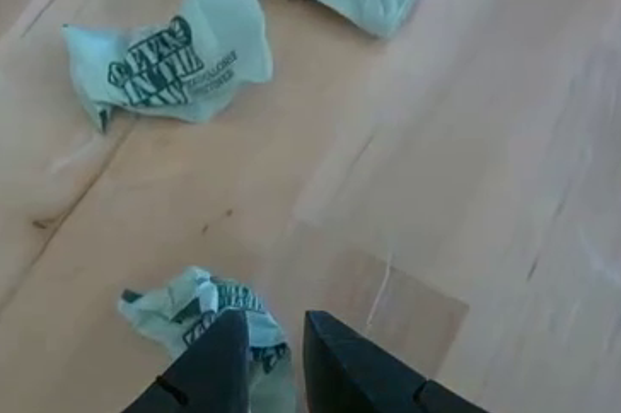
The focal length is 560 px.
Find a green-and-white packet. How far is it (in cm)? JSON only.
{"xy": [171, 314], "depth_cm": 11.6}
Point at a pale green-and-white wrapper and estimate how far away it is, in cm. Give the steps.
Position in the image: (166, 70)
Edges: (79, 98), (262, 14)
Apparent span = √((262 − 79)² + (98 − 14)²) = 201 px
Physical span ≈ 4.7 cm
Distance = focal length × physical span / apparent span = 560 × 4.7 / 201 = 13.1 cm
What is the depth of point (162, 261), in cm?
12.4
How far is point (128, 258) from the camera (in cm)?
12.5
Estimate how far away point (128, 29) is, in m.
0.143
